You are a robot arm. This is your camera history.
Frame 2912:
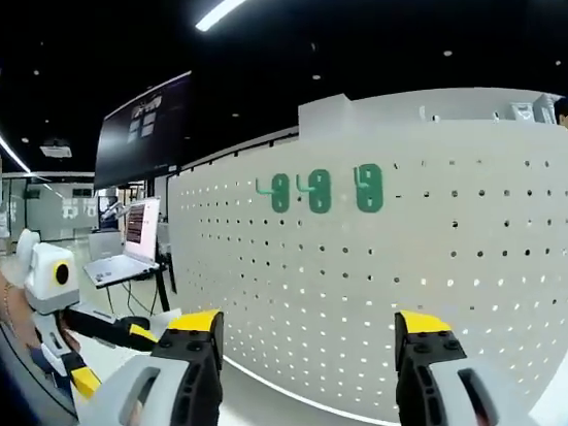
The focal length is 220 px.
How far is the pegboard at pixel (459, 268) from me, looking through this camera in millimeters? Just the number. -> 137
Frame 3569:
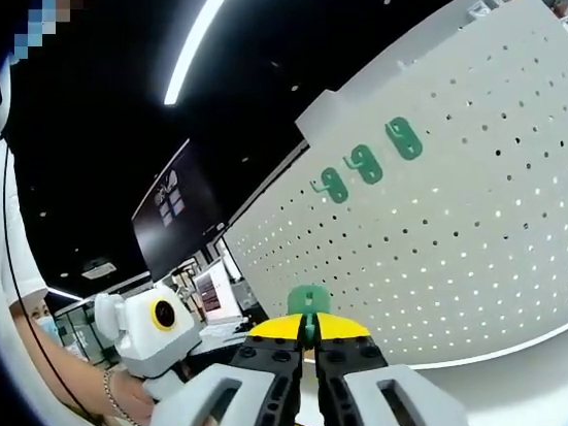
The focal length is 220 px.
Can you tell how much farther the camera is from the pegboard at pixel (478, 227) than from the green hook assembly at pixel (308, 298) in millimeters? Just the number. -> 22
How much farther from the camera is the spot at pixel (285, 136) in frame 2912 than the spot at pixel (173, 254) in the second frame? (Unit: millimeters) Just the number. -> 2833
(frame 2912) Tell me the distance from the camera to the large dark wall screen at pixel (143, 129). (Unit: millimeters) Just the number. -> 630
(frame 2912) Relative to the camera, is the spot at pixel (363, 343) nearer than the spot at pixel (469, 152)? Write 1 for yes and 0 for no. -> 0
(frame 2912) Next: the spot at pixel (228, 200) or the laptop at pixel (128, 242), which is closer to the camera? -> spot at pixel (228, 200)
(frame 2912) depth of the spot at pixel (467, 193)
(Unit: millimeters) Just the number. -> 132
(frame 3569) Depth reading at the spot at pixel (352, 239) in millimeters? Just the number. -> 264
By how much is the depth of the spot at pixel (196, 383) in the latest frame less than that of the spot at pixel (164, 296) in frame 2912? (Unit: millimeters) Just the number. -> 735
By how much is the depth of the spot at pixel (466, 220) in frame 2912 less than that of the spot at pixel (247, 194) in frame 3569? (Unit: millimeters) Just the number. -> 4522
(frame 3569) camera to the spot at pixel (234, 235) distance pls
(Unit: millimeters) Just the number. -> 478
